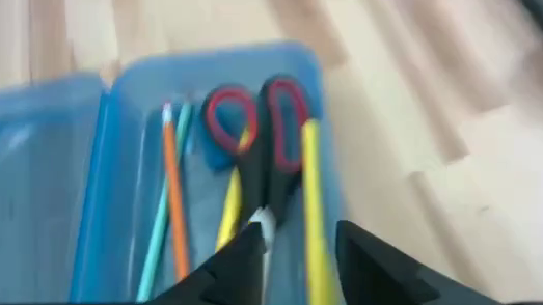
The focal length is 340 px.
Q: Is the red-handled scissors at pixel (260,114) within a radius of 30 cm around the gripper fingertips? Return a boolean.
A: true
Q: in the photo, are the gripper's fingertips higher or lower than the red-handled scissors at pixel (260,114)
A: In the photo, the gripper's fingertips appear lower than the red-handled scissors at pixel (260,114).
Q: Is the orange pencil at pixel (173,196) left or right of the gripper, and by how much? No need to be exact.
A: It's 3 in to the left.
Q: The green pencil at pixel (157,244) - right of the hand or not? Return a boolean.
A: false
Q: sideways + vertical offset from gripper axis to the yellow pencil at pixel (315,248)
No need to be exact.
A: It's 1 in to the right and 2 in down.
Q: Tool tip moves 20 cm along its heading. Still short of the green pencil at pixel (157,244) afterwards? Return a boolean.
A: false
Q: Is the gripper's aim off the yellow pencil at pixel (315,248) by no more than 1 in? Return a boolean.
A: false
